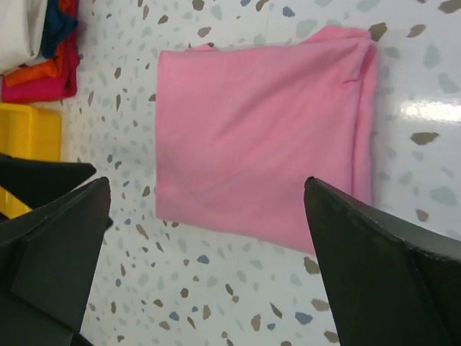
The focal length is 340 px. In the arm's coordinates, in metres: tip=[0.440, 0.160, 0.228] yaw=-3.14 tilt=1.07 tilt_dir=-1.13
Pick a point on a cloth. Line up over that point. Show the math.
Cloth: at (257, 121)
Going straight down, the gripper lands at: (336, 173)
Offset right in the image ≈ -0.088 m
Offset up in the image ≈ 0.053 m
Image right, in the arm's axes = (cos(yaw), sin(yaw)) = (cos(-3.14), sin(-3.14)) = (-1.000, -0.002)
Image up, in the arm's axes = (-sin(yaw), cos(yaw)) = (0.002, -1.000)
Move = offset right × image right + offset up × image up = -0.088 × (-1.000, -0.002) + 0.053 × (0.002, -1.000) = (0.088, -0.053) m
Goal = tip + move = (0.440, 0.160) + (0.088, -0.053) = (0.528, 0.107) m
Distance to move = √(0.088² + (-0.053)²) = 0.103 m
Lined up already (within 0.02 m)? 0.103 ≥ 0.02, so no
